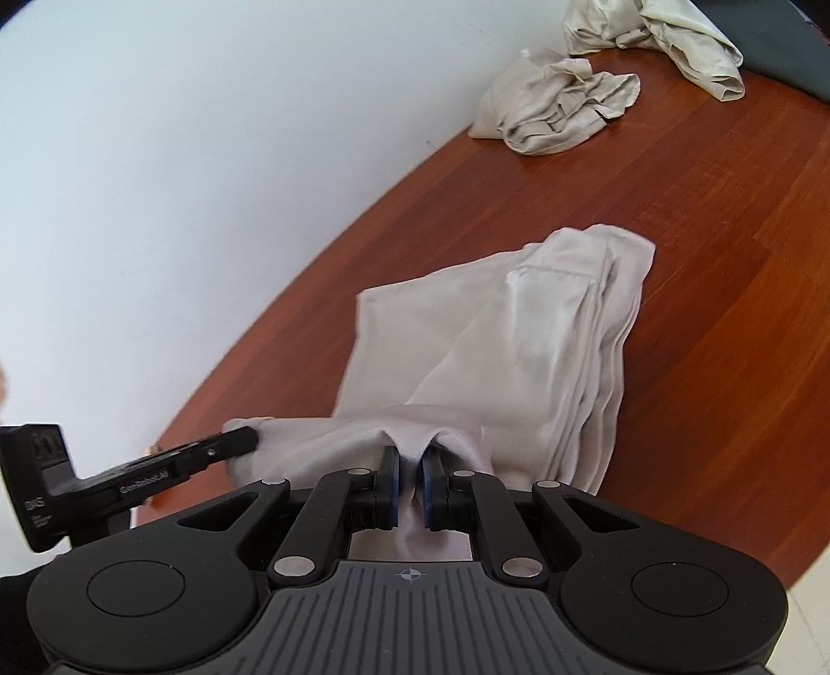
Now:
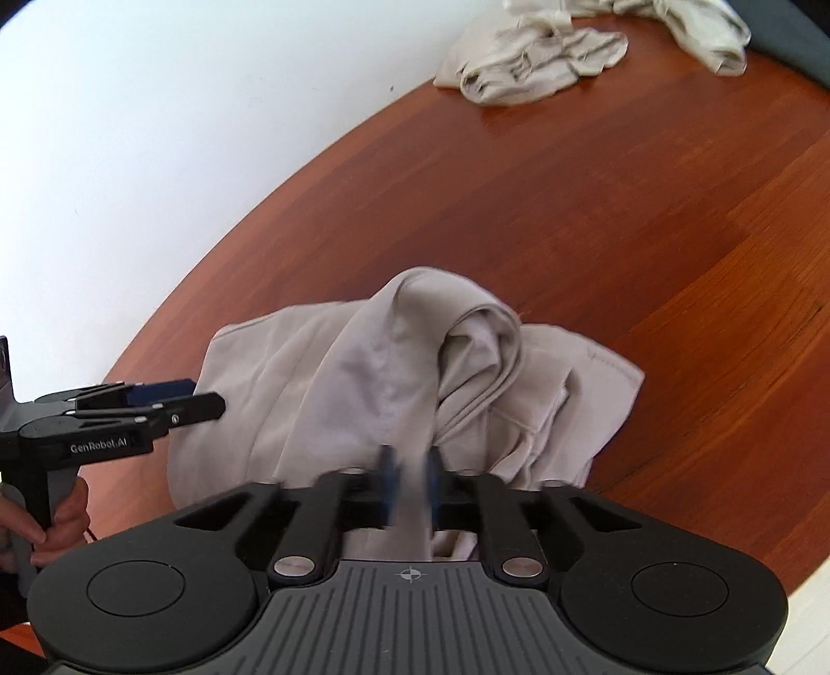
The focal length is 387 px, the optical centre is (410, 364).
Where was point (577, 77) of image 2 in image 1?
[605, 121]
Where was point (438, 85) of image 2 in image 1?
[475, 136]
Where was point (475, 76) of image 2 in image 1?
[515, 127]
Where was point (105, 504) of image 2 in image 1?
hidden
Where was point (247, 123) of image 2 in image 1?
[296, 184]
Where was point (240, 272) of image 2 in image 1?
[309, 329]
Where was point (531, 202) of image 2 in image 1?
hidden
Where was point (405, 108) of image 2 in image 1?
[446, 161]
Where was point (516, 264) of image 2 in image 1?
hidden
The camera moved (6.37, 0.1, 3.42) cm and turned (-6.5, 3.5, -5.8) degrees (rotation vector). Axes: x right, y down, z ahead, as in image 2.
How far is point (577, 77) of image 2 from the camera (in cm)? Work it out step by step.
Match in image 1: (605, 121)
Lens distortion: too large to triangulate
Depth ≈ 29.6 cm
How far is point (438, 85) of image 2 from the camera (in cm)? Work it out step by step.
Match in image 1: (475, 136)
Lens distortion: too large to triangulate
Depth ≈ 43.0 cm
